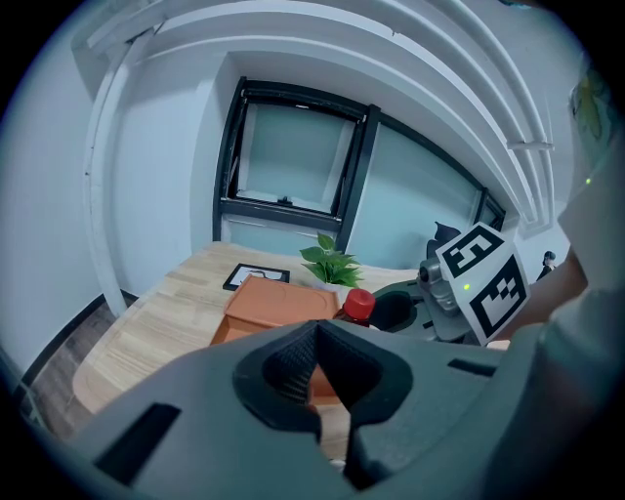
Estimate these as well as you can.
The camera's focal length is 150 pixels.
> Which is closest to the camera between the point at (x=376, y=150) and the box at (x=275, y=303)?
The box at (x=275, y=303)
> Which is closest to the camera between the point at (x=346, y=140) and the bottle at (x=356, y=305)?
The bottle at (x=356, y=305)
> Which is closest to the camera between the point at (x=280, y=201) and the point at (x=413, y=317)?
The point at (x=413, y=317)
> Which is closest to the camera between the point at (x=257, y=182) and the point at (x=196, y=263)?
The point at (x=196, y=263)
